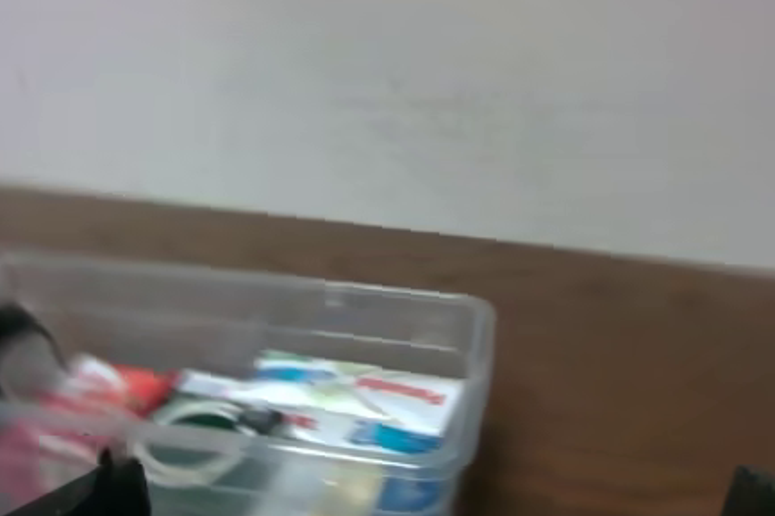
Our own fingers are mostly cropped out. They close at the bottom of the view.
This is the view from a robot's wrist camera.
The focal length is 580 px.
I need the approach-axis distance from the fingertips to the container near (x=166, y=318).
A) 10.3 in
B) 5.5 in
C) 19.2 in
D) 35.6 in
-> A
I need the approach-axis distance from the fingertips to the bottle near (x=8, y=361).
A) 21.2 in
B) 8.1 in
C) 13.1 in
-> B
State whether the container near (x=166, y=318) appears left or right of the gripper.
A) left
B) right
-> A
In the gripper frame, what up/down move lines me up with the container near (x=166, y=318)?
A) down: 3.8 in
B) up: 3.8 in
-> A
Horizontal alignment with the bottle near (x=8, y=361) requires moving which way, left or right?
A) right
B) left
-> B
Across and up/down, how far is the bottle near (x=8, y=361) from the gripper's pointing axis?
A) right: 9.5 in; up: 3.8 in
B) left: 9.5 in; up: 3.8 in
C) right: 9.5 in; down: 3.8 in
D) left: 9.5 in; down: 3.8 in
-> D
